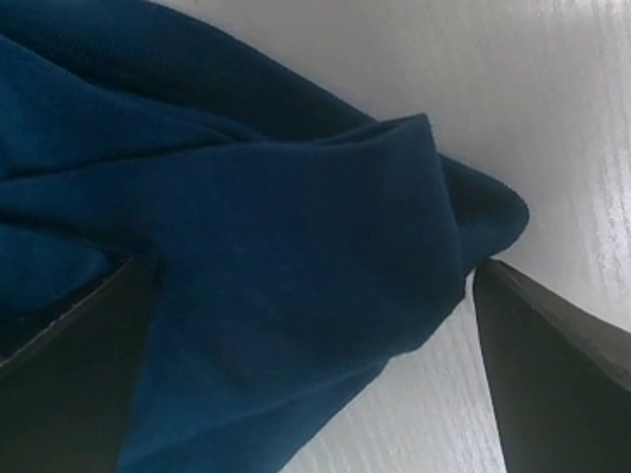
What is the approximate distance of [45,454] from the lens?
95 millimetres

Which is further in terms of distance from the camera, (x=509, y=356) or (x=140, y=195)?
(x=140, y=195)

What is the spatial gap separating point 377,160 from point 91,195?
67 millimetres

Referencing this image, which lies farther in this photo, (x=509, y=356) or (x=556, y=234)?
(x=556, y=234)

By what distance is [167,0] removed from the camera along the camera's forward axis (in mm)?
154

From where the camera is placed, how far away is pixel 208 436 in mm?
183

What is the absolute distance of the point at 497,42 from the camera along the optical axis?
142mm

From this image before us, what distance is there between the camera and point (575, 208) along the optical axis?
15.2cm

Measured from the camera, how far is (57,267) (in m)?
0.158

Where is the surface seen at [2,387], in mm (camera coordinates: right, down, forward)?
(-38, 18, 81)

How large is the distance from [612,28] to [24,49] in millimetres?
121

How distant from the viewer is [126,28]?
147mm

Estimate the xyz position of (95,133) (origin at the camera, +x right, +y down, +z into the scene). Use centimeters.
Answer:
(-4.9, -2.3, 14.7)

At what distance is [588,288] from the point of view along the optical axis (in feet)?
0.521

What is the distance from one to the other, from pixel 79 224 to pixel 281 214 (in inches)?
1.96

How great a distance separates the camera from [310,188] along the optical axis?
5.43 inches

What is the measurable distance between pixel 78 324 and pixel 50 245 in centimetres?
5.8

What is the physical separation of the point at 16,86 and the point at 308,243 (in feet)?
0.231

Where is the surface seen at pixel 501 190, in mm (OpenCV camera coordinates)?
(41, -10, 148)

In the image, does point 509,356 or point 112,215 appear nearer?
point 509,356
